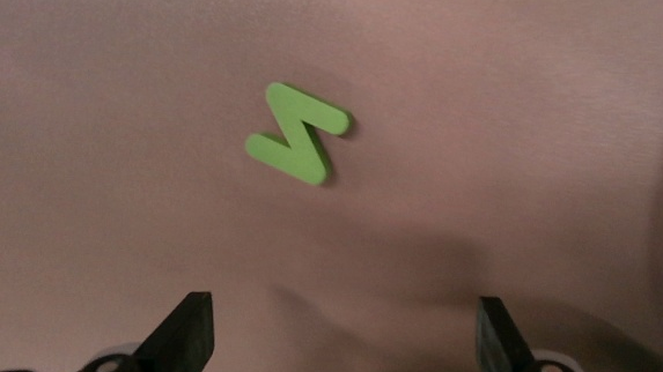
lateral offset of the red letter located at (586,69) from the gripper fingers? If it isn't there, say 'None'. None
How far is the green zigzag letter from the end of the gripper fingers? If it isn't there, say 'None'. ~0.07 m.
